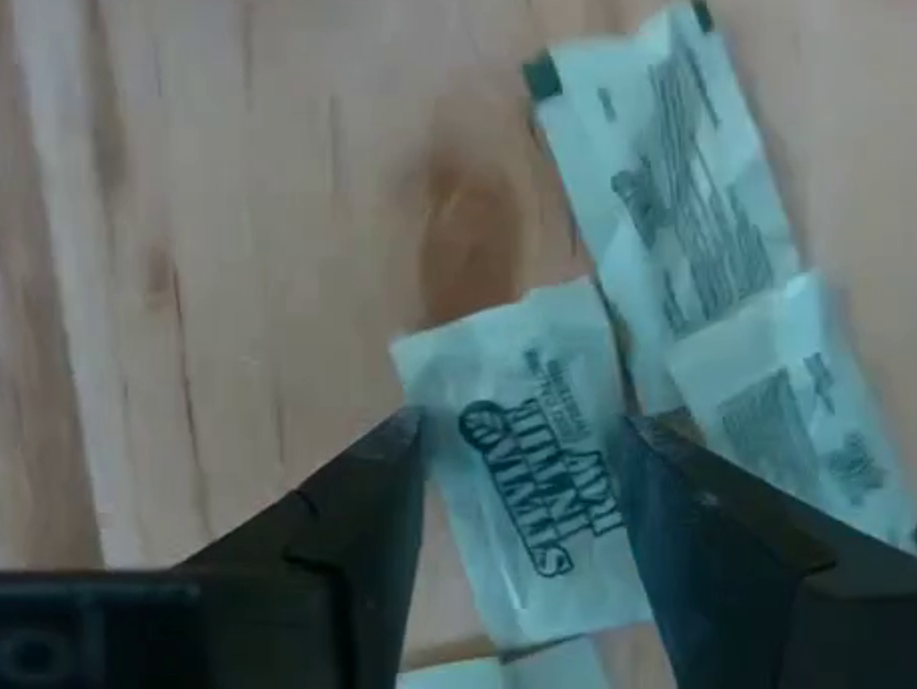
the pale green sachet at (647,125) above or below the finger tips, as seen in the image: above
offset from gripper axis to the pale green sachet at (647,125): 0.7 in right / 2.0 in up
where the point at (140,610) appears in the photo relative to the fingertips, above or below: below
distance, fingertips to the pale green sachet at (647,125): 2.2 in
